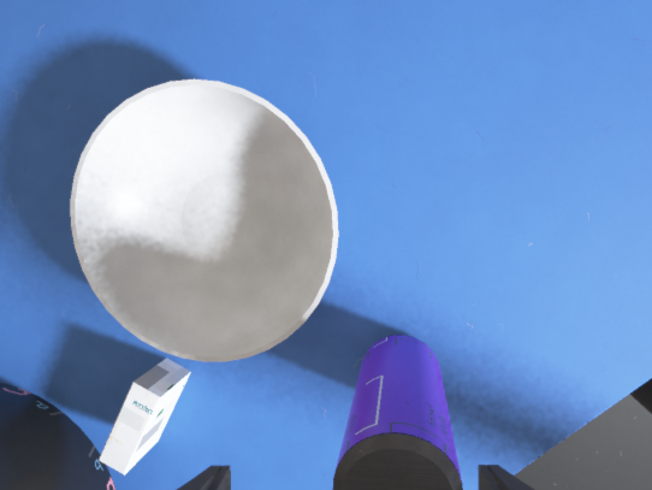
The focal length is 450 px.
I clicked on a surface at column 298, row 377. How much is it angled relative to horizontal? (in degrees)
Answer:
0
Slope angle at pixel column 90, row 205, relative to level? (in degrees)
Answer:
67
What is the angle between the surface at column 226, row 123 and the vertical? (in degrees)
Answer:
43
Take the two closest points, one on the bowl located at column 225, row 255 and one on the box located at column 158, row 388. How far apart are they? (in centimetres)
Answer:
3.1
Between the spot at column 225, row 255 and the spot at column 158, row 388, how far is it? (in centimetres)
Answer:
9.7
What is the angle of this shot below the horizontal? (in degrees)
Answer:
78
